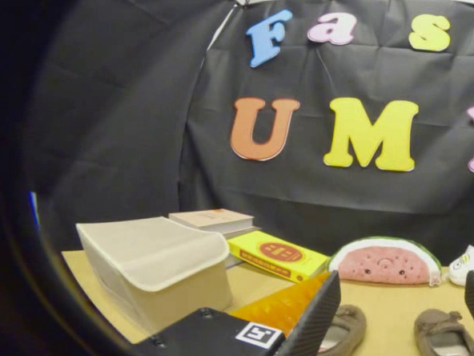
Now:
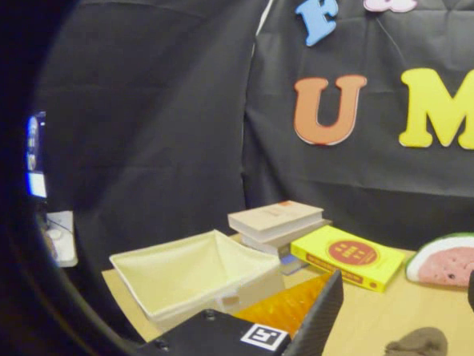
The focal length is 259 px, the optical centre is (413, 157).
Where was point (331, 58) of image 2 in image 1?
[271, 81]
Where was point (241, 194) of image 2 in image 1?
[176, 200]
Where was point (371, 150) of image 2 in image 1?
[298, 167]
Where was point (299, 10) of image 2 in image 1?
[250, 31]
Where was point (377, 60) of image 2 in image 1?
[311, 87]
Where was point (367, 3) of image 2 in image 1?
[311, 33]
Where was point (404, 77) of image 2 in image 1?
[332, 104]
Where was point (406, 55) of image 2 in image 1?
[336, 85]
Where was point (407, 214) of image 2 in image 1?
[327, 224]
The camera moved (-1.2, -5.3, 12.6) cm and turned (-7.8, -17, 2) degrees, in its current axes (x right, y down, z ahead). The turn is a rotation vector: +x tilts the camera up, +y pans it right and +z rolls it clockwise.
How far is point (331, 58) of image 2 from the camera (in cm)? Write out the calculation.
Match in image 1: (271, 81)
Lens distortion: too large to triangulate
Depth by eye: about 97.6 cm
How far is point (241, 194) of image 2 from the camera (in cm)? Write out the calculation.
Match in image 1: (176, 200)
Lens distortion: too large to triangulate
Depth by eye: about 102.3 cm
